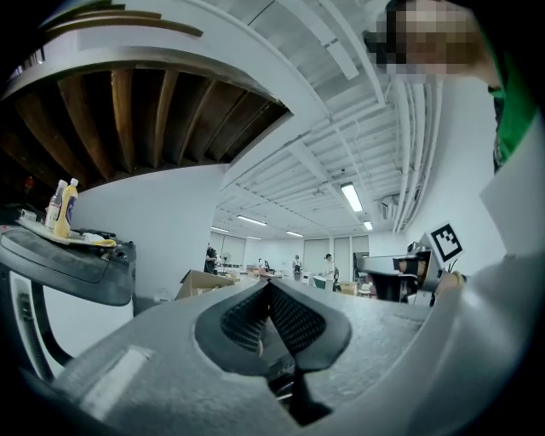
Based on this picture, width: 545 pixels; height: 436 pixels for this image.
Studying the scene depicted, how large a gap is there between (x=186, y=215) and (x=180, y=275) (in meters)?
0.756

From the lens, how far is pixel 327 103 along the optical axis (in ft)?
3.113

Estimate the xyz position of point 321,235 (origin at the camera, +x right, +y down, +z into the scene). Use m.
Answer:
(2.119, 0.843, 5.219)

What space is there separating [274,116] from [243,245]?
4.837 m

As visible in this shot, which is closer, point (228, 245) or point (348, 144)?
point (348, 144)

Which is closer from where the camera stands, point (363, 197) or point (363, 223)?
point (363, 197)

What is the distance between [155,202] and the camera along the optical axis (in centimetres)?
116.8

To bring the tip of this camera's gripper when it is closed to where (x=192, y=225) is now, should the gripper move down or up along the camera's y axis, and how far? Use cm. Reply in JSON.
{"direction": "down", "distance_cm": 6.9}

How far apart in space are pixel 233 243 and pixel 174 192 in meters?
3.901

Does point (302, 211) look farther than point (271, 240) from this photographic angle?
No

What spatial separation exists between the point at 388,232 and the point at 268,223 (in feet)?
15.554

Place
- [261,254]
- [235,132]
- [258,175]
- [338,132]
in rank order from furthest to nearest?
[261,254] > [258,175] > [235,132] > [338,132]

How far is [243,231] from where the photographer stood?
4.725m

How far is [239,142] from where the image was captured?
158.7cm

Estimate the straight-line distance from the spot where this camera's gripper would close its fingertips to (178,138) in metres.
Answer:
1.444

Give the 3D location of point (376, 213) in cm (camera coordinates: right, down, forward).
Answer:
(317.4, -7.2, 324.6)

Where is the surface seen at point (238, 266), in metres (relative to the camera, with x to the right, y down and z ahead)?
(-1.322, 2.076, 4.896)

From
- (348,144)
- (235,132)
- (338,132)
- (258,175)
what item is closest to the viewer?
(338,132)

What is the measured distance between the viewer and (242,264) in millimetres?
5024

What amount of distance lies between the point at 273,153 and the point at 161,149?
4.228 ft

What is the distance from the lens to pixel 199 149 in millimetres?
1302

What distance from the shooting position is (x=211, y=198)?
1732 mm

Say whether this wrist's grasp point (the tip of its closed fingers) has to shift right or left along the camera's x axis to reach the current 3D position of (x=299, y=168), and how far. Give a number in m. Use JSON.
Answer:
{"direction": "right", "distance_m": 0.465}

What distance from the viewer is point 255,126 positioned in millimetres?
1323

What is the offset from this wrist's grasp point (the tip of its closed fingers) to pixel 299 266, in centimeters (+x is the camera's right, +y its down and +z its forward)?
(114.6, 205.4, 497.1)

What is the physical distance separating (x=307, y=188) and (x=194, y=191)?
6.966 ft

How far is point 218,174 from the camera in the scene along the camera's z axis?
1824mm
